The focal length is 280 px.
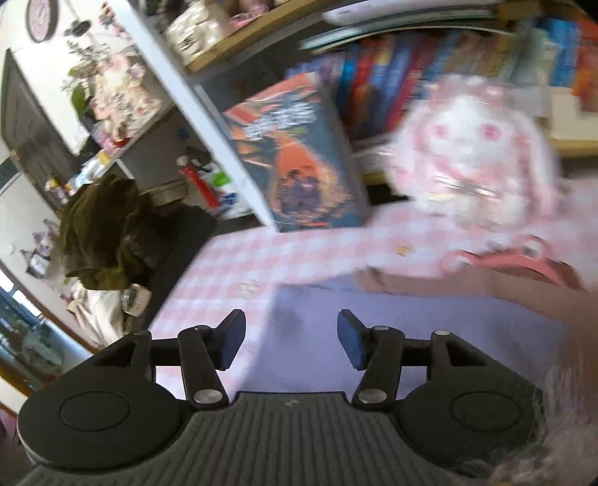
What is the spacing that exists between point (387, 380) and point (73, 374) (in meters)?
0.081

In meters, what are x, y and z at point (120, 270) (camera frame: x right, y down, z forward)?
(-0.366, 0.047, 0.529)

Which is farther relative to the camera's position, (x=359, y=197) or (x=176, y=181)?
(x=176, y=181)

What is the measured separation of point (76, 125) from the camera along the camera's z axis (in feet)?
3.076

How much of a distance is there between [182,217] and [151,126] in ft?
0.774

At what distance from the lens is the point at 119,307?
53.3 centimetres

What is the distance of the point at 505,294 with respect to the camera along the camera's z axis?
0.214 m

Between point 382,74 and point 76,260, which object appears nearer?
point 382,74

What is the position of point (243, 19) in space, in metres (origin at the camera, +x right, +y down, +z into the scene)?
(-0.063, -0.320, 0.287)

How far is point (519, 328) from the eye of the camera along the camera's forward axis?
0.176m

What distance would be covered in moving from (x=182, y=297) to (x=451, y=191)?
490 mm

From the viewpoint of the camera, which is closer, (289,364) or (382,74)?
(289,364)

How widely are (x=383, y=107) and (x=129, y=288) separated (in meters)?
0.610

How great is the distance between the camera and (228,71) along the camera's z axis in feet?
1.496

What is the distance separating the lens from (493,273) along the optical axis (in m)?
0.235

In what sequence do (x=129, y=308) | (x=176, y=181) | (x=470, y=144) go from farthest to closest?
(x=176, y=181) → (x=129, y=308) → (x=470, y=144)

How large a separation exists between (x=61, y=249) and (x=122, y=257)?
168mm

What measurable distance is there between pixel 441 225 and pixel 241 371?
1.032 ft

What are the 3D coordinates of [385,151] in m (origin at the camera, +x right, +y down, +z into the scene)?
(0.139, -0.141, 0.370)

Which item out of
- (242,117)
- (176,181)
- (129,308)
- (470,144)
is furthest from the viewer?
(176,181)

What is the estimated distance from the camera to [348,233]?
40.7 centimetres

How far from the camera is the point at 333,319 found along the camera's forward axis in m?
0.293

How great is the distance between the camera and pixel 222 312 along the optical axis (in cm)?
42.2
